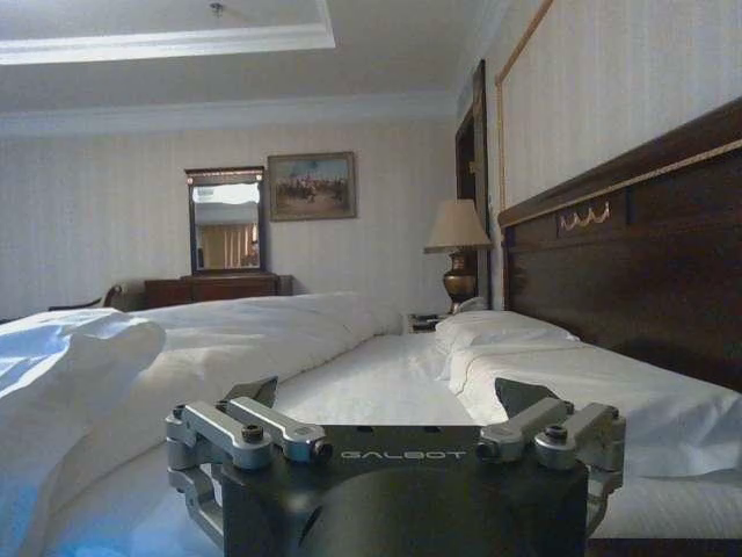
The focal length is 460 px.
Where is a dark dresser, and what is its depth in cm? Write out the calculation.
Position in the image: (189, 289)
Opposite edges: (145, 294), (291, 280)
Size in pixels = √((291 - 145)² + (294 - 280)²) = 147 px
True size ≈ 120.2 cm
Depth = focal length · true size / size in pixels = 460 · 120.2 / 147 = 376.1 cm
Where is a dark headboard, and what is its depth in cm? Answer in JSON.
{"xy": [642, 281], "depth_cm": 112.6}
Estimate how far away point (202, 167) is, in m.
4.210
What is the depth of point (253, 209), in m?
4.176
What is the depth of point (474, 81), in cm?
306.5
